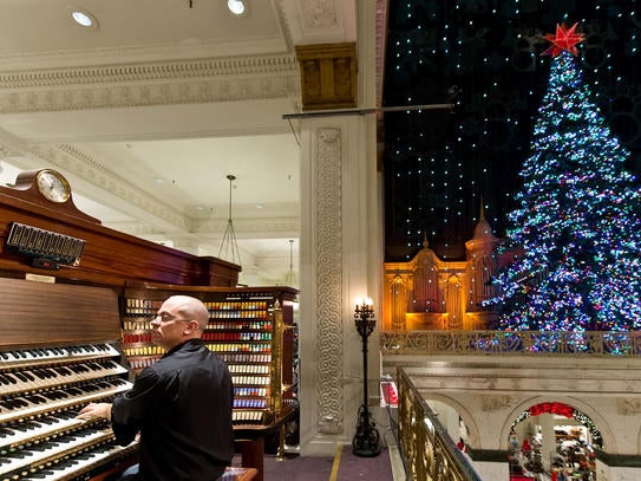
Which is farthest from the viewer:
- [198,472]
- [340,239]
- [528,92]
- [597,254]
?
[528,92]

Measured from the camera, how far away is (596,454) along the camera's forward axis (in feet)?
32.6

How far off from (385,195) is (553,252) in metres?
4.75

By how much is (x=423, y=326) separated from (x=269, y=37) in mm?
8318

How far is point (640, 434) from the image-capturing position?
9288mm

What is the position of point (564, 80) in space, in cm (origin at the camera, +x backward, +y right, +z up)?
(-1016, 589, 384)

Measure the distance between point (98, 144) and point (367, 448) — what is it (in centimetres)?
831

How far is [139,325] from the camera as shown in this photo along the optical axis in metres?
4.05

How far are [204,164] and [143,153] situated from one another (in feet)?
4.44

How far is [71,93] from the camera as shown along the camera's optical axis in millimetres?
7209

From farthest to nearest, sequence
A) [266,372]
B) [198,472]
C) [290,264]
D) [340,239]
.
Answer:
1. [290,264]
2. [340,239]
3. [266,372]
4. [198,472]

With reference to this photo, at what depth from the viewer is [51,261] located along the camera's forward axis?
9.82 ft

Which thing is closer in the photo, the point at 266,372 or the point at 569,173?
the point at 266,372

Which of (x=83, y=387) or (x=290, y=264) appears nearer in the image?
(x=83, y=387)

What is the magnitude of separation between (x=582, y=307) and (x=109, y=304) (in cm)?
949

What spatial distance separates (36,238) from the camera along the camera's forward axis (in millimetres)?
2828

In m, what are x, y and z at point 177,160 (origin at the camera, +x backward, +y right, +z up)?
(-10.22, -3.32, 1.87)

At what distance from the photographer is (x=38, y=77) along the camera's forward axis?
722 centimetres

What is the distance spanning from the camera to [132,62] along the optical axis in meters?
6.94

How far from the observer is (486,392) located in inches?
372

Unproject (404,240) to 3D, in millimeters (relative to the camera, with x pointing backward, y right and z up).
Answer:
(-12422, 2436, -2)

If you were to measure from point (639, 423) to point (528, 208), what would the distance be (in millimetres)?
5306

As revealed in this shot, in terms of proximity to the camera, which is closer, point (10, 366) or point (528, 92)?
point (10, 366)
